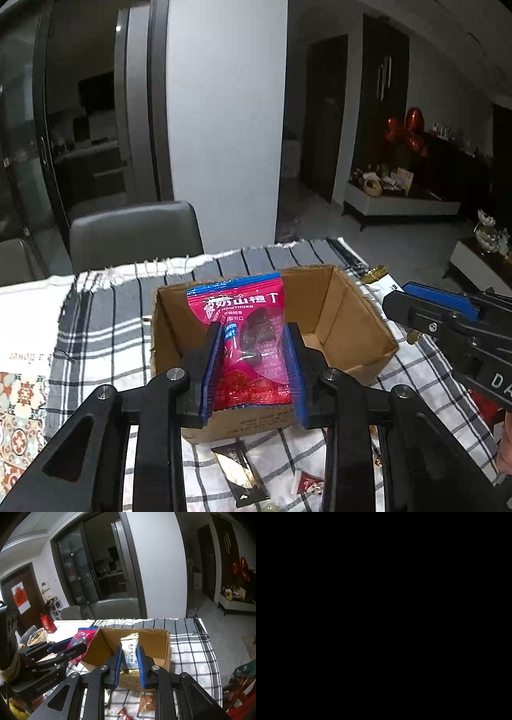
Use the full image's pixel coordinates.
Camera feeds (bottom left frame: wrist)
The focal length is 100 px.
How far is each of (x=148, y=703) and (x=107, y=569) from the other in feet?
13.397

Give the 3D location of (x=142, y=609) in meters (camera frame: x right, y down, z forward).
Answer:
(0.191, -0.181, 1.471)

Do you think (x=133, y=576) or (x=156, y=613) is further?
(x=156, y=613)

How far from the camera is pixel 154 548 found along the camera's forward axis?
0.892m

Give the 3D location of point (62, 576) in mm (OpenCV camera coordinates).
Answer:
(-1344, -927, 1495)

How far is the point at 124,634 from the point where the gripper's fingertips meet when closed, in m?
0.193

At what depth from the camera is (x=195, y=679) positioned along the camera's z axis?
0.239 m

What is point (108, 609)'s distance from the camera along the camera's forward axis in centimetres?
72.3

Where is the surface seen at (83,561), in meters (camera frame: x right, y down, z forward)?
(-0.765, -1.017, 1.285)

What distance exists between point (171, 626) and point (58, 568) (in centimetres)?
213.7

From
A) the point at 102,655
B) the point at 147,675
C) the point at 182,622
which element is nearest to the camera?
the point at 147,675

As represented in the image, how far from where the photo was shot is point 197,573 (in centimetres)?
229.4

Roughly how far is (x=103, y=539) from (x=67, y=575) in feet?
7.412

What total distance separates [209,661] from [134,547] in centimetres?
128.5

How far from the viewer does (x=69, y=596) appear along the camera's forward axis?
5.810ft

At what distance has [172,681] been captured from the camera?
0.201ft

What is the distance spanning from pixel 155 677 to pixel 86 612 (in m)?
2.146

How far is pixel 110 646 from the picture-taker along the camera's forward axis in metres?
0.392

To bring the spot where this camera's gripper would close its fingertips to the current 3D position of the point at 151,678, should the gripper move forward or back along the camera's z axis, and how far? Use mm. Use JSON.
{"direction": "back", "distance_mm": 62}

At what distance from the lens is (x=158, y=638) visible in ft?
0.949

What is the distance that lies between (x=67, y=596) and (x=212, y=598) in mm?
3527

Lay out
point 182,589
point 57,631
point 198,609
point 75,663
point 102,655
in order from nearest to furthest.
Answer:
point 75,663, point 102,655, point 57,631, point 182,589, point 198,609

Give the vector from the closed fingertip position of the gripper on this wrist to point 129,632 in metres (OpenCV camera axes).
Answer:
(0.000, -0.005, 0.180)

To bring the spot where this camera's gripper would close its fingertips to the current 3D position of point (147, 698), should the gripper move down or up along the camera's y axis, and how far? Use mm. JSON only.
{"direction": "down", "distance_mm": 187}

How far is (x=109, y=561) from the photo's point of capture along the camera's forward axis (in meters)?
3.226

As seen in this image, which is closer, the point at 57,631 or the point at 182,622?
the point at 182,622

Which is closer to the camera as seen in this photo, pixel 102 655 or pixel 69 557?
pixel 102 655
